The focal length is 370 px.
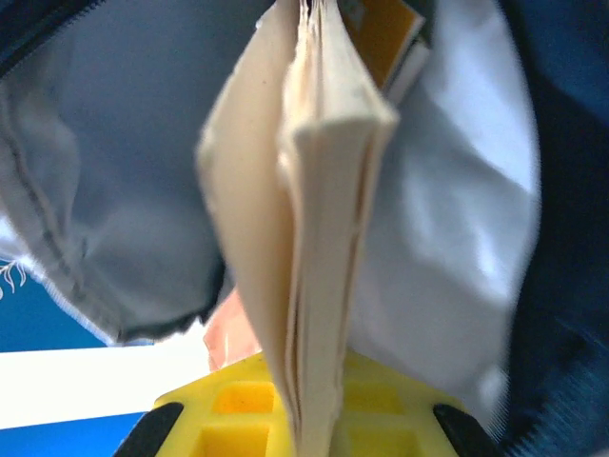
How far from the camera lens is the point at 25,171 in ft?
0.447

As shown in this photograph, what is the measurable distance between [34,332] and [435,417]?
2.404 feet

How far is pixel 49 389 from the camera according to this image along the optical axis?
61.6 centimetres

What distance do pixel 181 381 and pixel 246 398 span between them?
73.7 centimetres

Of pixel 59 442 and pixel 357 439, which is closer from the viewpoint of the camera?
pixel 357 439

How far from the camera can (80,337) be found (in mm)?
641

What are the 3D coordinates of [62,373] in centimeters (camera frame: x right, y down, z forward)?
(-40.6, 24.9, 62.7)

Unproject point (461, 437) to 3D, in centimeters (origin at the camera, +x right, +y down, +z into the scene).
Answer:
(2.4, 3.1, 5.5)

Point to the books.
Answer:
(319,190)

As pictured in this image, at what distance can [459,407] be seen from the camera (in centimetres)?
6.4

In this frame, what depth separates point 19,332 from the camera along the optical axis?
599 mm

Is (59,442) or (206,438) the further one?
(59,442)

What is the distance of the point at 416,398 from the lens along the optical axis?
0.066 m

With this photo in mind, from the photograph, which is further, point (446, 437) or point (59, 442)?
point (59, 442)

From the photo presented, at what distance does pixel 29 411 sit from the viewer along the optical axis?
0.601 m

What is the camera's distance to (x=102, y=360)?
657 mm
